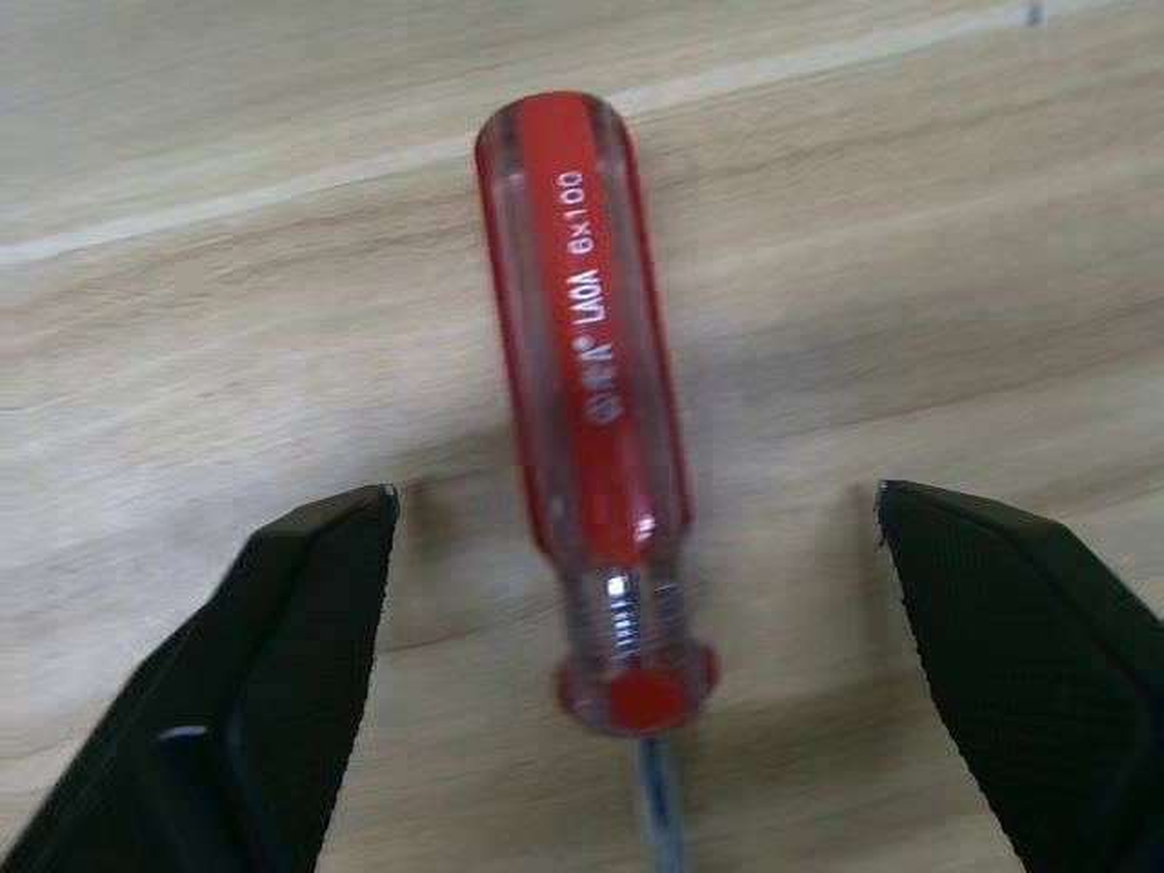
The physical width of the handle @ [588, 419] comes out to 0.9 inches.
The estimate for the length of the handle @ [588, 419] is 3.5 inches.
